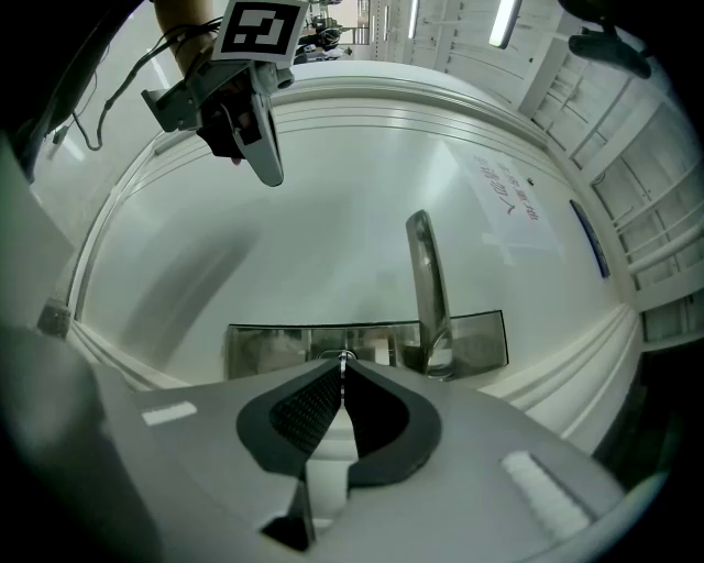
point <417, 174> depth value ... 9.8 inches
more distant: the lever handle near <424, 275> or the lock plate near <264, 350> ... The lock plate
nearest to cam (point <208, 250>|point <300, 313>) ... Point <300, 313>
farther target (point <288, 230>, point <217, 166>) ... Point <217, 166>
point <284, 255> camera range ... 7.7 inches
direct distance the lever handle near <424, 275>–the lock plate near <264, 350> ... 6.7 inches
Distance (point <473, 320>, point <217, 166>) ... 21.9 inches
